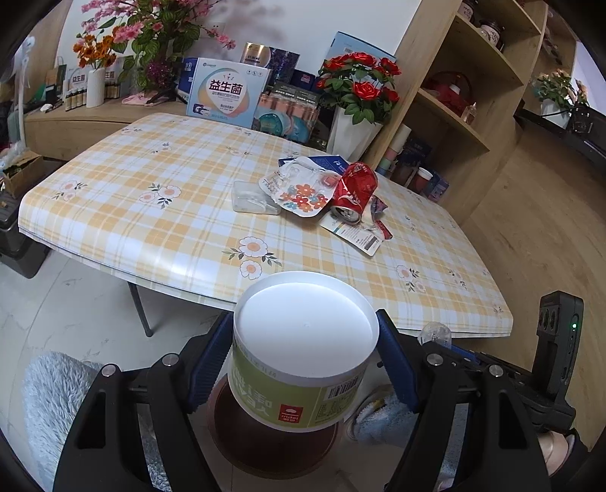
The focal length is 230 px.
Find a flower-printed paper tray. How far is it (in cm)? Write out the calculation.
Location: (299, 187)
Edge pixels: (274, 171), (329, 200)
Apparent size = sqrt((329 - 274)**2 + (200 - 171)**2) = 62 px
Physical size ~ 10.6 cm
Depth = focal length * physical size / apparent size = 230 * 10.6 / 62 = 39.3 cm
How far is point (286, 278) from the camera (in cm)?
13.1
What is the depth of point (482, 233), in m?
0.755
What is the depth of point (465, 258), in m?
0.570
